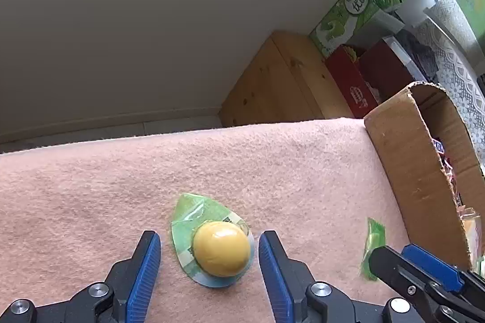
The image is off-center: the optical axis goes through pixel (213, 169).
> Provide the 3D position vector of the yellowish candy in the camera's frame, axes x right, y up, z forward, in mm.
(5, -36, 124)
